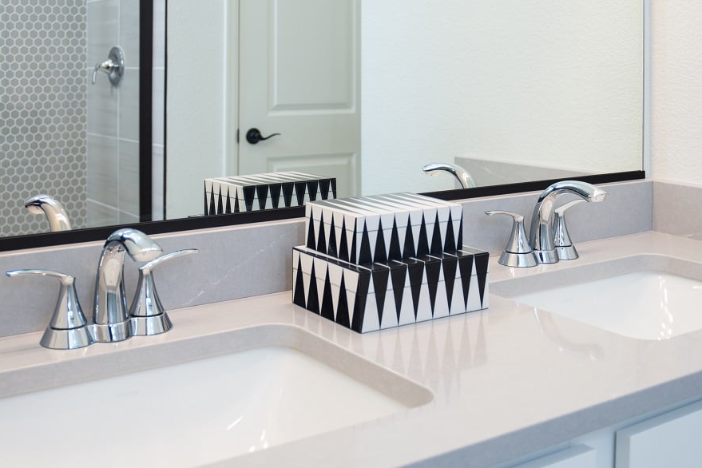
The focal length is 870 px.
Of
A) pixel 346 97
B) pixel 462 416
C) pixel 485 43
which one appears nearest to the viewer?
pixel 462 416

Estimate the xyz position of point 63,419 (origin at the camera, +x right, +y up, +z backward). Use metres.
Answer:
(-0.34, -0.22, -1.03)

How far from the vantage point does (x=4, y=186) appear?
1116mm

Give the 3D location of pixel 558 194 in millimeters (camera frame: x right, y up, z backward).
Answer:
(368, 70, -1547)

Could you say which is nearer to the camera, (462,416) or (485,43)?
(462,416)

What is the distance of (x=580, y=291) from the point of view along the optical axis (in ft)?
5.02

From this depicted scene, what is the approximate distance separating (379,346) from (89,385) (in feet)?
1.19

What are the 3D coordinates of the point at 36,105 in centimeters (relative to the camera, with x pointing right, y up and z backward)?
(-40, 16, -113)

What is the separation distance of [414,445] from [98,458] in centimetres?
40

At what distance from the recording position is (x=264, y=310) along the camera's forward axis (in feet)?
4.14

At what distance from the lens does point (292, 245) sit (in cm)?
135

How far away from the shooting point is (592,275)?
1.55 metres

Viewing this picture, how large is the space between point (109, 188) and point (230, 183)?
19cm

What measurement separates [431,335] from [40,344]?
506 millimetres

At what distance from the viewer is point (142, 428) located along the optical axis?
1.06 m

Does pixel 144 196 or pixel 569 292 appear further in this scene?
pixel 569 292

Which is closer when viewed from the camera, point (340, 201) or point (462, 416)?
point (462, 416)

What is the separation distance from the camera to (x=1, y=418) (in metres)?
1.00

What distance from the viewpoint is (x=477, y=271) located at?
1.27 m

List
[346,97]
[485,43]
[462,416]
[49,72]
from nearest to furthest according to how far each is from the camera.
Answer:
[462,416] → [49,72] → [346,97] → [485,43]

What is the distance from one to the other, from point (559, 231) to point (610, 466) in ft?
2.14

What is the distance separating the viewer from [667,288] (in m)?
1.59

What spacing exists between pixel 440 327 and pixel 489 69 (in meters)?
0.63
